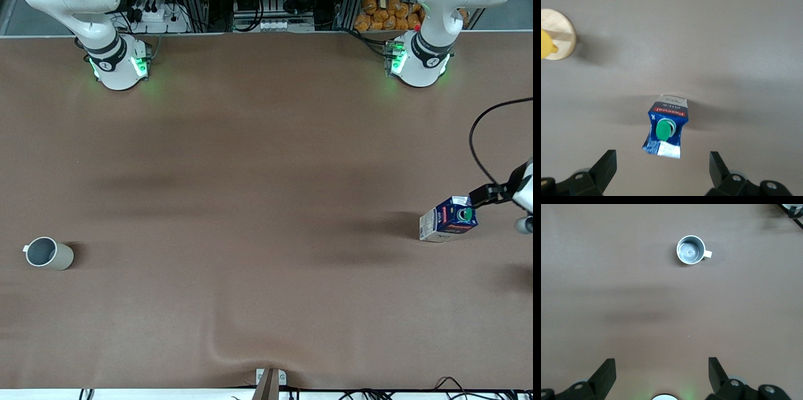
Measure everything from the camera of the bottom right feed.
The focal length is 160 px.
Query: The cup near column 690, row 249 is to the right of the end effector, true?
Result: yes
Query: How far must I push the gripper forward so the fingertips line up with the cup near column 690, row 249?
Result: Roughly 15.6 in.
